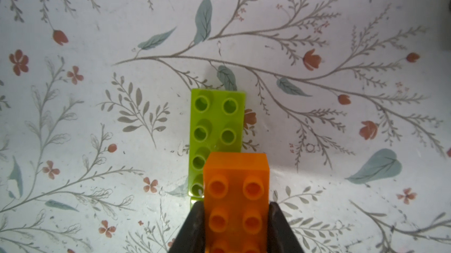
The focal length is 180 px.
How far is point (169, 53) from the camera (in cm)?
12.2
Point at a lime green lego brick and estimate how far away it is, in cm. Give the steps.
Position in the image: (216, 126)
Edge pixels: (189, 143), (241, 146)
Span in the image = √((241 − 189)² + (146 − 143)²) = 52 px
Physical span ≈ 3.0 cm
Depth = focal length × physical span / span in the image = 180 × 3.0 / 52 = 10.4 cm
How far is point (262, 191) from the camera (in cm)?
8.0
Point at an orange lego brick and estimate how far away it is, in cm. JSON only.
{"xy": [236, 204], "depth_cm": 8.3}
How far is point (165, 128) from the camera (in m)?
0.130
